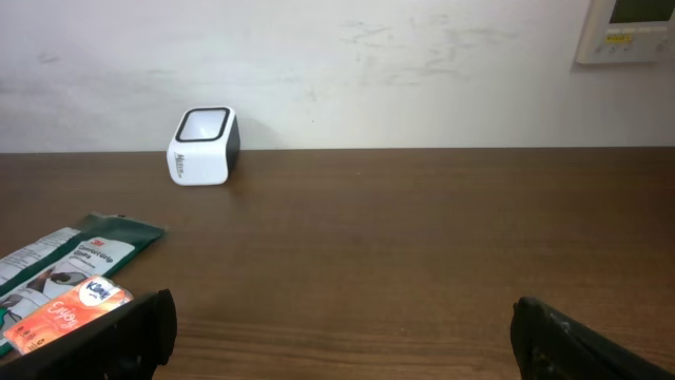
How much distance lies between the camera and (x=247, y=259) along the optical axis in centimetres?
37.4

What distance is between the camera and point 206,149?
0.501m

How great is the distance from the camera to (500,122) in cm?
59.2

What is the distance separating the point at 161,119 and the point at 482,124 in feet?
1.895

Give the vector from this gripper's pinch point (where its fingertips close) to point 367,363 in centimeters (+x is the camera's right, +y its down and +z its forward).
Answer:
(2.6, 9.9, 16.7)

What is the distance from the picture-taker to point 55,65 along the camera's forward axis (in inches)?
23.24

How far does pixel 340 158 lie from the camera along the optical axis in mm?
594

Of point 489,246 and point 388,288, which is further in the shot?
point 489,246

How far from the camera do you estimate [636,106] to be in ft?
1.851

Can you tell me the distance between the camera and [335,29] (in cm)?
53.4

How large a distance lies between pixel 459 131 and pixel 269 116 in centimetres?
33.9

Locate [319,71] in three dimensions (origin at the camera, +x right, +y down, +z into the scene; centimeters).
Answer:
(-2.6, -19.5, 56.7)

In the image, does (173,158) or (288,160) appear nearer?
(173,158)

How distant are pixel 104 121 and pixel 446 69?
62.2 centimetres

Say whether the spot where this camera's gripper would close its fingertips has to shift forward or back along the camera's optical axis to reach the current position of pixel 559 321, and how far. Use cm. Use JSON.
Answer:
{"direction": "back", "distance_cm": 1.9}

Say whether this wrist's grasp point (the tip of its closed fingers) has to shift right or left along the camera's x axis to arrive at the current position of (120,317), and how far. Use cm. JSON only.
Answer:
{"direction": "left", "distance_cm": 4.8}

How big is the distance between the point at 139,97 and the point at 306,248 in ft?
1.481

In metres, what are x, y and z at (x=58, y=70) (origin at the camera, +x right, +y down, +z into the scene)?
(-0.484, -0.208, 0.594)

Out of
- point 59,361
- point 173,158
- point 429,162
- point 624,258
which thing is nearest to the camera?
point 59,361

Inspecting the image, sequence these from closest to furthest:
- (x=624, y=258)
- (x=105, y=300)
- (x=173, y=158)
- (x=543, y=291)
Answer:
(x=105, y=300)
(x=543, y=291)
(x=624, y=258)
(x=173, y=158)

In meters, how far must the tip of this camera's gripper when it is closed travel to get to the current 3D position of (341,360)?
0.197

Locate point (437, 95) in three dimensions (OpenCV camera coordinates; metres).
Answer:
(0.173, -0.157, 0.575)

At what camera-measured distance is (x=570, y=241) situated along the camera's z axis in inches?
14.87

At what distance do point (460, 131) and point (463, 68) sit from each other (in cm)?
10.9

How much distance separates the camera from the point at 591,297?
1.013 feet

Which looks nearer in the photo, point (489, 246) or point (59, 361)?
point (59, 361)

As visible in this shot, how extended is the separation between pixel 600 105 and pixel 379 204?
43.1cm
